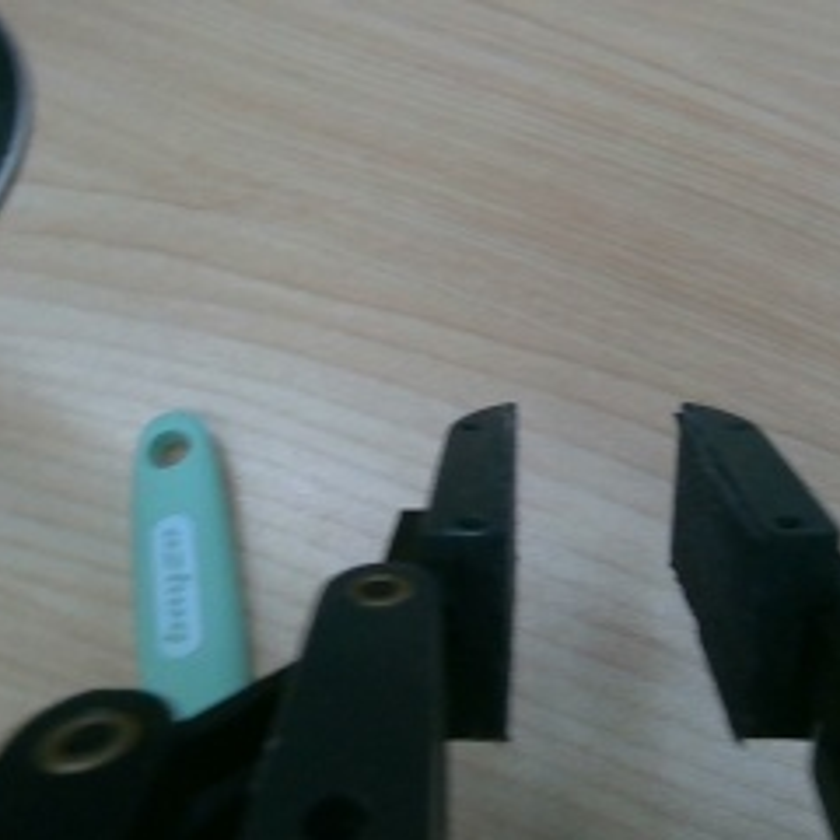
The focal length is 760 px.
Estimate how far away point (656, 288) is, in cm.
16.5
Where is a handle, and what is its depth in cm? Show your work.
Position in the image: (187, 561)
Opposite edges: (133, 568), (238, 558)
Apparent size = sqrt((238 - 133)^2 + (568 - 558)^2) = 105 px
Actual size: about 1.8 cm
Distance = focal length * actual size / apparent size = 760 * 1.8 / 105 = 13.0 cm
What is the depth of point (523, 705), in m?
0.129
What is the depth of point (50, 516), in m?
0.141
